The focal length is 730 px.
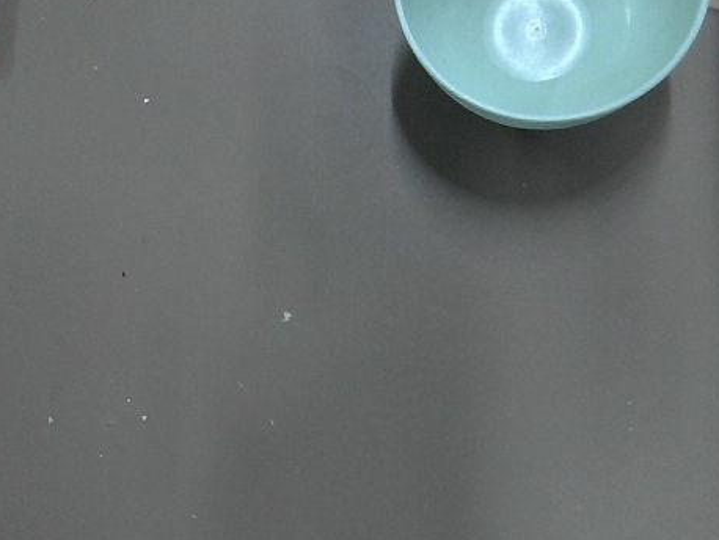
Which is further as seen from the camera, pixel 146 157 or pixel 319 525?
pixel 146 157

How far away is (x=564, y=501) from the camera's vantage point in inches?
13.19

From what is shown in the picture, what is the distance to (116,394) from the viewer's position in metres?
0.374

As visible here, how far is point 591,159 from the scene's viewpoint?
1.161ft

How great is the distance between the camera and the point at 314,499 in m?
0.352

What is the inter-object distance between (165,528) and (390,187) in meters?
0.204

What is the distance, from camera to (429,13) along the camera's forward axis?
34.0 centimetres

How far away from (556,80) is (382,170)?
3.77 inches

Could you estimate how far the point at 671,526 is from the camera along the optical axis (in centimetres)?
32.7

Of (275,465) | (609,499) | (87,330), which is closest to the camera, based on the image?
(609,499)

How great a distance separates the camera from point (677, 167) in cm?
34.7

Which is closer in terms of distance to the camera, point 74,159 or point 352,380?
point 352,380

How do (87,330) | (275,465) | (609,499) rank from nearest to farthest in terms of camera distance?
(609,499)
(275,465)
(87,330)

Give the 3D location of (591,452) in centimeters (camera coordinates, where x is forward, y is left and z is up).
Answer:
(33.6, -10.9, -8.6)

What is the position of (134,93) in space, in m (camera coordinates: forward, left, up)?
(0.394, 0.119, 0.094)

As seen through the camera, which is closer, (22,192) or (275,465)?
(275,465)

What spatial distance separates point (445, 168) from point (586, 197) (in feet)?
0.232

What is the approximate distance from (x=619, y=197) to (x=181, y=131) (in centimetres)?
22.6

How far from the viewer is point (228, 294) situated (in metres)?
0.372

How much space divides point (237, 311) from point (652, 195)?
0.697ft

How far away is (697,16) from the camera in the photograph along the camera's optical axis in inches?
11.83

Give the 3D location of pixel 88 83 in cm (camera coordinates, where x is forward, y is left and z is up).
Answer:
(39.8, 14.5, 10.0)

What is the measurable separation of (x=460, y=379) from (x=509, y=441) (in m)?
0.038
